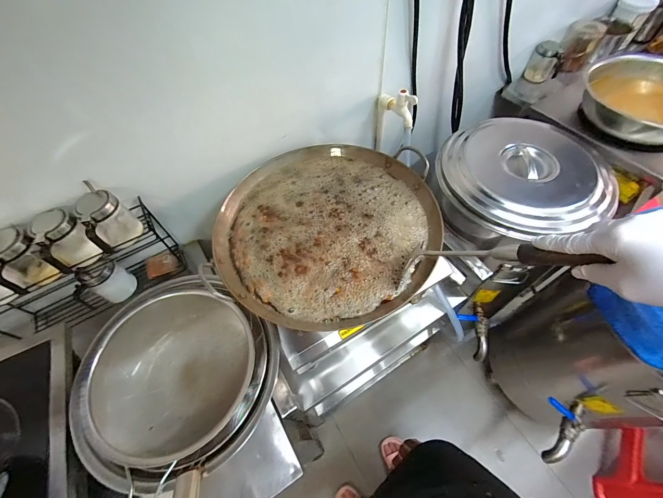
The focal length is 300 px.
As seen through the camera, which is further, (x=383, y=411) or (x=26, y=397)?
(x=383, y=411)

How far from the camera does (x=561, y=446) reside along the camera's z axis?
82.6cm

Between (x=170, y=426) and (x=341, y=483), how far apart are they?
2.914 feet

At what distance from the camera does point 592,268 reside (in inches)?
11.46

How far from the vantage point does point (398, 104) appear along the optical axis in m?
0.740

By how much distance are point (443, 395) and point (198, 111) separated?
4.512 ft

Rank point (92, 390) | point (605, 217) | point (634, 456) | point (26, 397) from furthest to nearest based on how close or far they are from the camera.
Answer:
point (634, 456)
point (605, 217)
point (26, 397)
point (92, 390)

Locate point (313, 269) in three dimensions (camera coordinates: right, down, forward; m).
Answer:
(-0.036, 0.040, 0.591)

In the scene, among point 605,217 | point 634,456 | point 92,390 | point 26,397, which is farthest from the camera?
point 634,456

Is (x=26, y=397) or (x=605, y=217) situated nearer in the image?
(x=26, y=397)

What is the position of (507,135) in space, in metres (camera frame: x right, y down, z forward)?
(0.508, -0.327, 0.858)

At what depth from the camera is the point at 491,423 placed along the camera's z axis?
1177 mm

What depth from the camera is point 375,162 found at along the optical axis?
72.9cm

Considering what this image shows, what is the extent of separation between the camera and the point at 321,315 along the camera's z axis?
0.538 metres

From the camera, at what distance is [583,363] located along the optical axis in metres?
0.923

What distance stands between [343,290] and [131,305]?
17.00 inches

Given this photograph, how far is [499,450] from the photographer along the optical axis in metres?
1.131

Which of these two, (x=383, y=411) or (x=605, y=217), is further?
(x=383, y=411)

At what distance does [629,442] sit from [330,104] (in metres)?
1.471

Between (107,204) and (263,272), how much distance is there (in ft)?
1.051

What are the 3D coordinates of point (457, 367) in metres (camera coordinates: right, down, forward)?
(0.554, 0.521, 1.310)

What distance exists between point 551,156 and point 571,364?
0.665m

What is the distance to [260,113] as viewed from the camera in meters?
0.845
